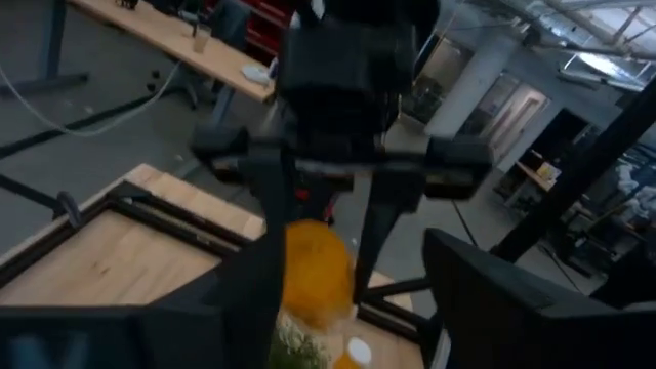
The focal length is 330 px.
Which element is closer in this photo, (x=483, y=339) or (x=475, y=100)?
(x=483, y=339)

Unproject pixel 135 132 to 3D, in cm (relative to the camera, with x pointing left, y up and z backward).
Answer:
(147.7, 41.6, -250.3)

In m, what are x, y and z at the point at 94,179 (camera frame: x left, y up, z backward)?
(1.370, 0.044, -1.913)

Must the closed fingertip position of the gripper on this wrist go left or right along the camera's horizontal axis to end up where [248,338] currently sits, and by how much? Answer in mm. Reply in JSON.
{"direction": "left", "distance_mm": 27}

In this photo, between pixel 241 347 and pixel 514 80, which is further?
pixel 514 80

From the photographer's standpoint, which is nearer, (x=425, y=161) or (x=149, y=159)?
(x=425, y=161)

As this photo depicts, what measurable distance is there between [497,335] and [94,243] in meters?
0.671

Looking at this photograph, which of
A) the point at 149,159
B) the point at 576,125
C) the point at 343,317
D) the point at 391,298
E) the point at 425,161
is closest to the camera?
the point at 343,317

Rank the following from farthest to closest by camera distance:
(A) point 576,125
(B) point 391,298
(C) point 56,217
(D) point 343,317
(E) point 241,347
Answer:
1. (A) point 576,125
2. (B) point 391,298
3. (C) point 56,217
4. (D) point 343,317
5. (E) point 241,347

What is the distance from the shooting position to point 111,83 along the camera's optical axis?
114.85 inches

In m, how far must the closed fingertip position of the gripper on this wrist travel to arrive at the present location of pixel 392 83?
0.095

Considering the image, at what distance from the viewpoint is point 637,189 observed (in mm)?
4542

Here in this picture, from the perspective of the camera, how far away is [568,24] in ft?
15.422

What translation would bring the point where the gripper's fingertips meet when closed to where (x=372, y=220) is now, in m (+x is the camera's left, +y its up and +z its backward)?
(-0.015, -0.001, -0.089)

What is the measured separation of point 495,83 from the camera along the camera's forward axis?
551.3cm

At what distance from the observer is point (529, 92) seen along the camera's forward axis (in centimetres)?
540.4

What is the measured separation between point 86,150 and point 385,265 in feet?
7.217

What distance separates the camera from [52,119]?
2.158 metres

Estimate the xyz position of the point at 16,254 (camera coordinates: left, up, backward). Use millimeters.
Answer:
(455, -98, -477)

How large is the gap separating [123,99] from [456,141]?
128.04 inches

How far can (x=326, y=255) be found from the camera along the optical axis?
0.533 feet

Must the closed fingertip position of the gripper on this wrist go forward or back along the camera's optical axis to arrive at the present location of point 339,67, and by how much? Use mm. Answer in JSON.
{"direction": "forward", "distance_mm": 54}

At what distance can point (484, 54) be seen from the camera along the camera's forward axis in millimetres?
5346

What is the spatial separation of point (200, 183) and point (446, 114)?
4.628 metres

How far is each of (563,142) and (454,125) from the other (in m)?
1.741

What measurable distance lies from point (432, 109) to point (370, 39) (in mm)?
5986

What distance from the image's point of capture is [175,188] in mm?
790
